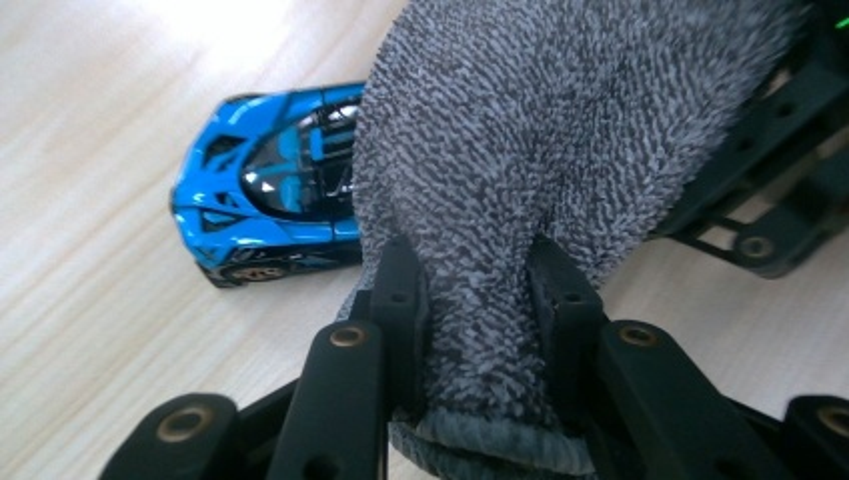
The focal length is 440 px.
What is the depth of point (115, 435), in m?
0.151
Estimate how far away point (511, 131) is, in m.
0.091
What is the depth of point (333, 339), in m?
0.071
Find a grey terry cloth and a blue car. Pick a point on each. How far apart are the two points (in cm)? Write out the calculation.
Grey terry cloth: at (553, 105), depth ~ 9.3 cm
Blue car: at (261, 195), depth ~ 15.0 cm
Difference in the image plane ~ 8.5 cm
Depth difference = 15.0 - 9.3 = 5.7 cm
Straight-line distance = sqrt(difference in the image plane**2 + depth difference**2) = sqrt(8.5**2 + 5.7**2) = 10.2 cm
